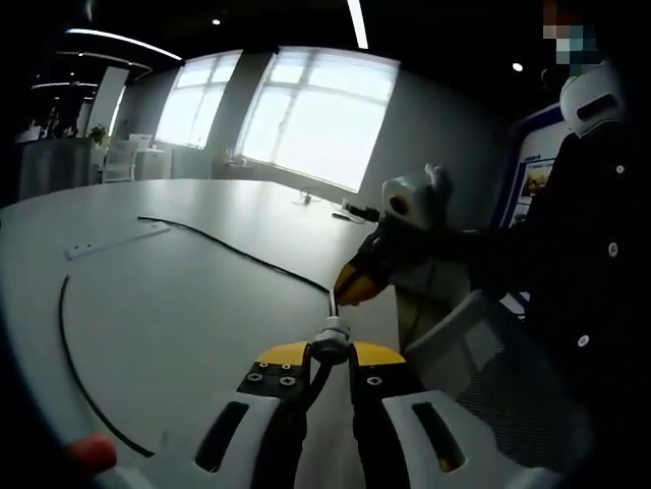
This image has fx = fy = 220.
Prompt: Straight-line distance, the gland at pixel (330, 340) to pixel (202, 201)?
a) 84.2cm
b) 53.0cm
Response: a) 84.2cm

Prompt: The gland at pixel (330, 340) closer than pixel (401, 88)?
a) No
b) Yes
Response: b) Yes

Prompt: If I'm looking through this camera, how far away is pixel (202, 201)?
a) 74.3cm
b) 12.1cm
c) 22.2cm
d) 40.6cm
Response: a) 74.3cm

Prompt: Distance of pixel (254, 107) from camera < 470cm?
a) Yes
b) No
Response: a) Yes

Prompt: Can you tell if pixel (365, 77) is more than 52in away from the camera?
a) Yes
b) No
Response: a) Yes

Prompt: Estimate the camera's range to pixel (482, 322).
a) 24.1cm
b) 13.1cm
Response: a) 24.1cm

